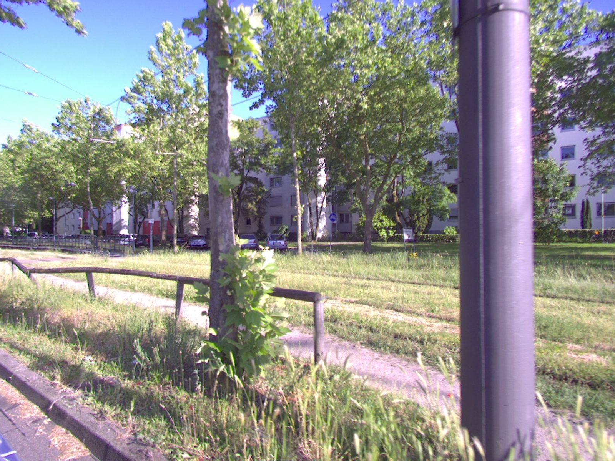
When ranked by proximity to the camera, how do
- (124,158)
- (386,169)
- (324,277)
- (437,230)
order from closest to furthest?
(324,277), (386,169), (124,158), (437,230)

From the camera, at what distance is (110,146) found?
3265 centimetres

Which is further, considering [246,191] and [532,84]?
[246,191]

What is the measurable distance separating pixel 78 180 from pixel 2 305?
42911 mm

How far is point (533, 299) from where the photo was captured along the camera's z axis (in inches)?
321

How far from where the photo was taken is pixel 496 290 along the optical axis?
9577 millimetres

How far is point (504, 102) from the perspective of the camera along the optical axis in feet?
5.98

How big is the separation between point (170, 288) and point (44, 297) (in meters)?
2.59

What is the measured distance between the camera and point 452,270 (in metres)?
13.6

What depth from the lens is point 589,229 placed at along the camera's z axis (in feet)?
110

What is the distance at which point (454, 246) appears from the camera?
1253 inches

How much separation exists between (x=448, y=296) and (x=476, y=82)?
6409 mm

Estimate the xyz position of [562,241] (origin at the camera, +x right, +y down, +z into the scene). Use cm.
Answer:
(2200, 94, 3477)

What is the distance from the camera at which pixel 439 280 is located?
10852 millimetres

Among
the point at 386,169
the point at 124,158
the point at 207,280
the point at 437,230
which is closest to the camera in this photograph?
the point at 207,280

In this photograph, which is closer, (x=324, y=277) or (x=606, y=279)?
(x=606, y=279)

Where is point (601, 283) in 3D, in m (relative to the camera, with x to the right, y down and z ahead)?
(6.69, 1.18, 9.25)

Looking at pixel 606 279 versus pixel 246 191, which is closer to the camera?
pixel 606 279

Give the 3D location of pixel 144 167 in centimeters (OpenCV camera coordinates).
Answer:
(-1712, -637, 3904)

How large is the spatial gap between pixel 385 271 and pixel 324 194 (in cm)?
2977

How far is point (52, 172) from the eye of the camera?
3942 centimetres

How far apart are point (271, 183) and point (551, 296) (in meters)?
50.2

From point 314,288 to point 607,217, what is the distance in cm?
3915
